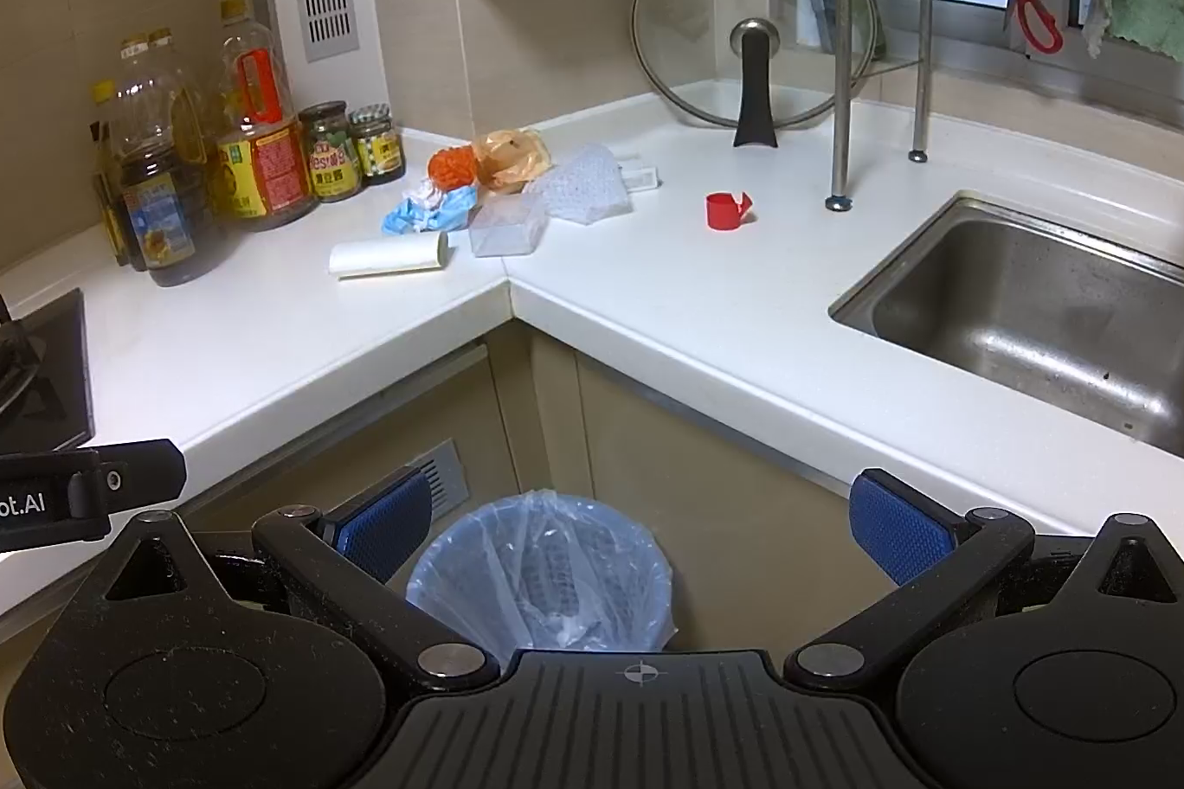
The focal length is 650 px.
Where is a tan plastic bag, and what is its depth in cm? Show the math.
Position in the image: (513, 158)
Opposite edges: (478, 167), (548, 153)
Apparent span = sqrt((548 - 478)^2 + (167 - 153)^2) = 71 px
Physical span ≈ 7.8 cm
Depth = focal length * physical span / apparent span = 650 * 7.8 / 71 = 71.4 cm
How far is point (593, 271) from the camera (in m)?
0.56
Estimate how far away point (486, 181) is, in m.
0.70
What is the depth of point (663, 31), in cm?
89.0
